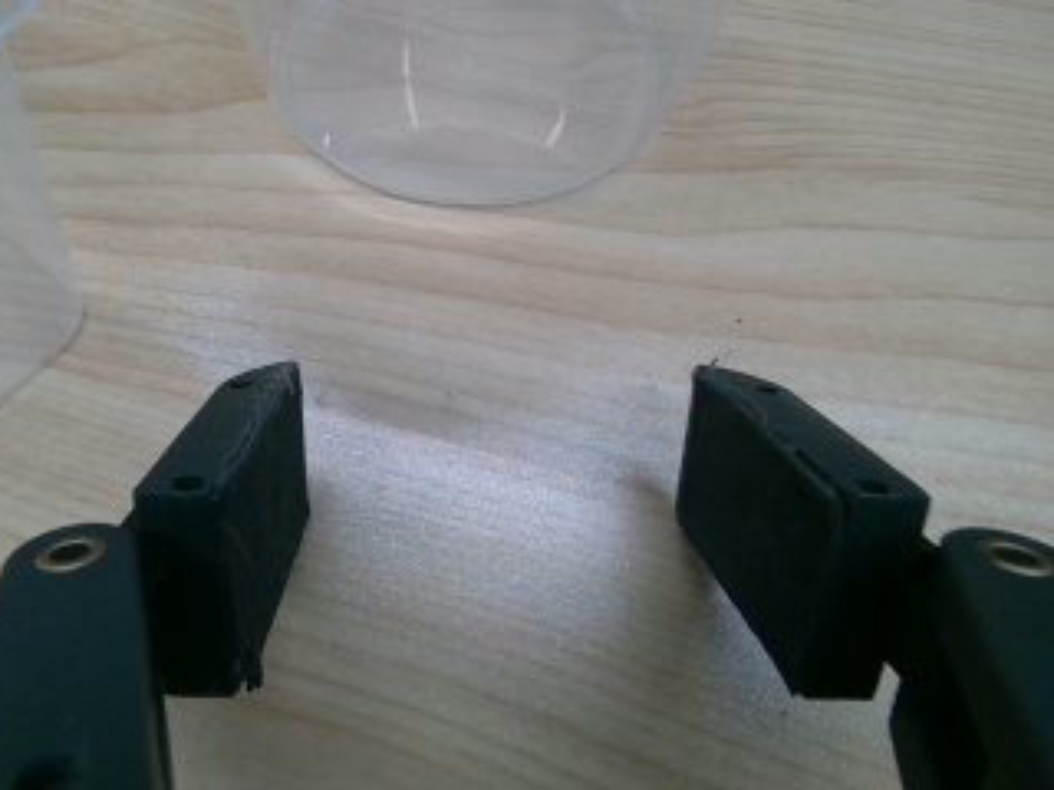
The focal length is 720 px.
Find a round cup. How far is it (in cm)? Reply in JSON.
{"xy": [475, 103], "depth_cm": 15.2}
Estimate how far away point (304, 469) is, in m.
0.108
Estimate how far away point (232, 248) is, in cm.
13.2
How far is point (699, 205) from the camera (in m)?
0.139
